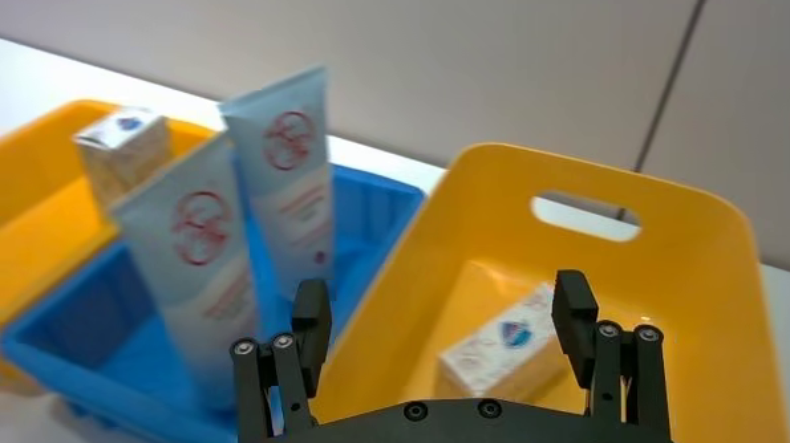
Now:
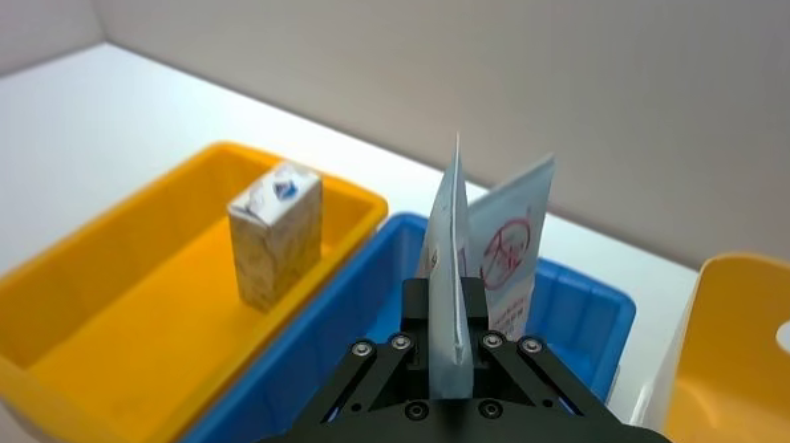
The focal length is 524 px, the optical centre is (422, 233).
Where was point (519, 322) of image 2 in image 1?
[323, 208]
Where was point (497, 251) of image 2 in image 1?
[279, 136]
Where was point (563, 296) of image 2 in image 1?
[373, 197]
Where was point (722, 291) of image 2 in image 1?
[483, 175]
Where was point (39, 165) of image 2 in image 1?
out of view
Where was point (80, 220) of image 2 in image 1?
out of view
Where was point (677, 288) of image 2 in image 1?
hidden
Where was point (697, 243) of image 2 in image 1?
hidden
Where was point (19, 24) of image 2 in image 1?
out of view
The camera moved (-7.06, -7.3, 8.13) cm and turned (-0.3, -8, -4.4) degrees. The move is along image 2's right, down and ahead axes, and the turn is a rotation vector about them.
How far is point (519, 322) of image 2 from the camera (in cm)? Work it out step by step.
Same point in image 1: (323, 208)
Lens distortion: small
Without the rotation = (323, 208) rotated by (0.3, 8, 4.4) degrees = (399, 201)
Parallax in y = 201 − 322 = -121 px
Pixels from centre = 201 − 233 = -32 px
Depth = (focal length × move down − pixels from centre × move ahead) / parallax = (524 × (-7.3) − (-32) × 8.13) / (-121) = (-3825.2 − (-260.16)) / (-121) = -3565.04 / (-121) = 29.5 cm
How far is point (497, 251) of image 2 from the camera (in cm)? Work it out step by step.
Same point in image 1: (279, 136)
Lens distortion: small
Without the rotation = (279, 136) rotated by (0.3, 8, 4.4) degrees = (363, 128)
Parallax in x = 363 − 497 = -134 px
Pixels from centre = 363 − 422 = -59 px
Depth = (focal length × move right − pixels from centre × move ahead) / parallax = (524 × (-7.06) − (-59) × 8.13) / (-134) = (-3699.44 − (-479.67)) / (-134) = -3219.77 / (-134) = 24.0 cm
